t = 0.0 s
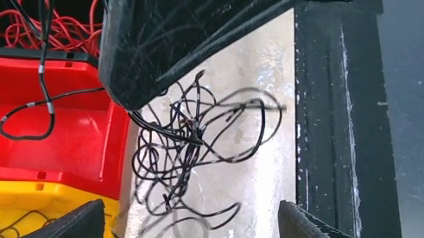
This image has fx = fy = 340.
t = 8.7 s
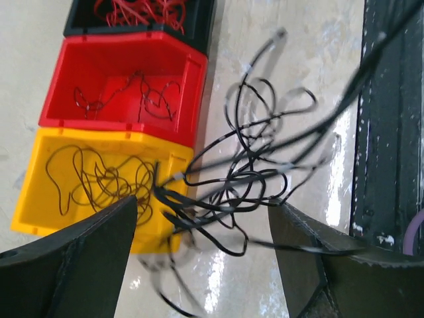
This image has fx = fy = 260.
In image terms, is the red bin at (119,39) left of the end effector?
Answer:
Yes
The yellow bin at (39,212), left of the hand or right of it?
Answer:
Left
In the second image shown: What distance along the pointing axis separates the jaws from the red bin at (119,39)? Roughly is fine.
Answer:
About 23 cm
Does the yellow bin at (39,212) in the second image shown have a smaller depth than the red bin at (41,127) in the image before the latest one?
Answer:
Yes
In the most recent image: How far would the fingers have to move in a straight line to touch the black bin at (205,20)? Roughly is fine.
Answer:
About 28 cm
